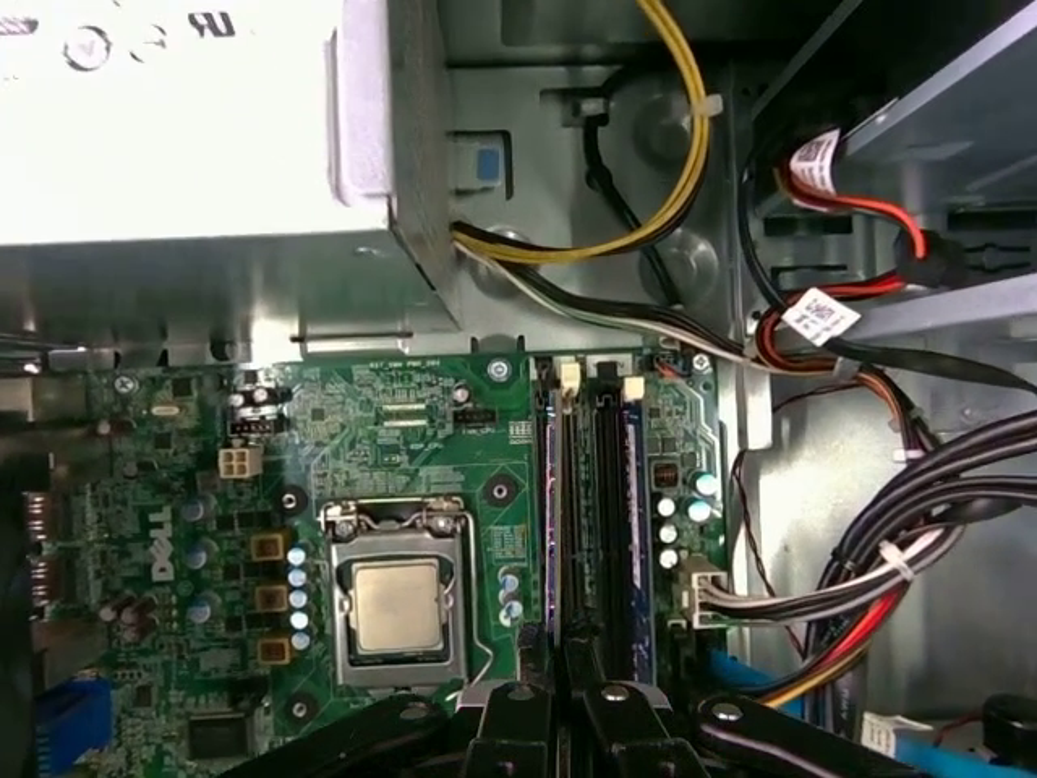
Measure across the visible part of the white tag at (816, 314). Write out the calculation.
Actual span ≈ 1.4 cm
Opposite edges: (797, 300), (841, 333)
Span in the image = √((841 − 797)² + (333 − 300)²) = 55 px
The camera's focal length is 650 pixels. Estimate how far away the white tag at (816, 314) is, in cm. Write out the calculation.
Distance from the camera = focal length × actual span / span in the image = 650 × 1.4 / 55 = 16.5 cm
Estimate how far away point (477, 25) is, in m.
0.217
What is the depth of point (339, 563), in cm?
22.5
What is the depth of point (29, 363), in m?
0.227
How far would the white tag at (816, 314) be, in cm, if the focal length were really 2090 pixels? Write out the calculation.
Distance from the camera = focal length × actual span / span in the image = 2090 × 1.4 / 55 = 53.2 cm
